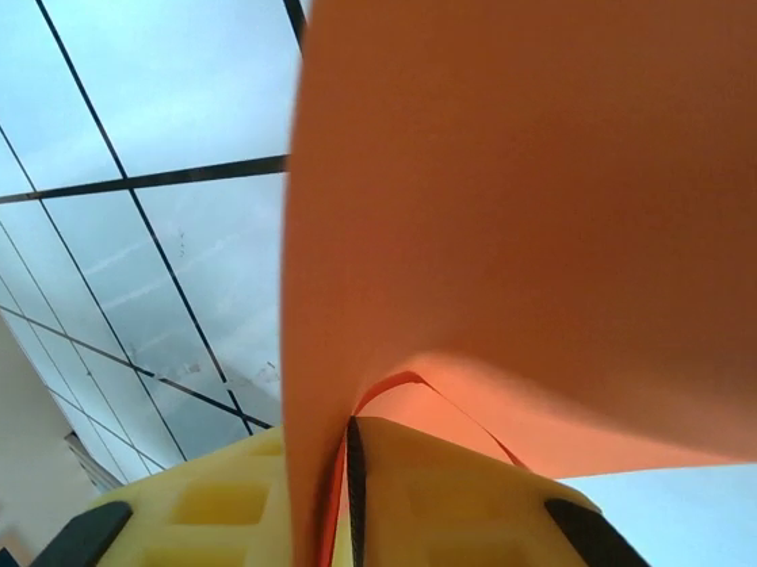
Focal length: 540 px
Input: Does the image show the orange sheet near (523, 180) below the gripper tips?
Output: no
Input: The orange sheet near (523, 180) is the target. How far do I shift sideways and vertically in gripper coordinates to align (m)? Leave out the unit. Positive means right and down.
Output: (0.028, -0.045)
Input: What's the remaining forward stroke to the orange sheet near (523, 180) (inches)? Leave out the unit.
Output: 0.4
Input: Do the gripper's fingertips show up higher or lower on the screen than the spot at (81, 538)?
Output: higher
